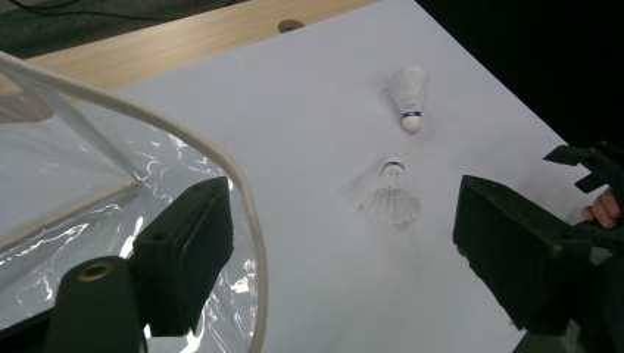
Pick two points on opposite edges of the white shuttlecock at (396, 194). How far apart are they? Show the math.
Actual size ≈ 6.5 cm
Edges: (375, 182), (420, 209)
Apparent size = √((420 - 375)² + (209 - 182)²) = 52 px
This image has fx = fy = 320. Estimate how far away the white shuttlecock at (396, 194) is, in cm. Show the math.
Distance = focal length × actual size / apparent size = 320 × 6.5 / 52 = 40.0 cm
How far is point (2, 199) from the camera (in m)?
0.29
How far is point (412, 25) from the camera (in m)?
0.55
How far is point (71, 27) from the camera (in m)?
1.21
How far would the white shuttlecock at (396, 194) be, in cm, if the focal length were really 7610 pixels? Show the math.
Distance = focal length × actual size / apparent size = 7610 × 6.5 / 52 = 951.2 cm
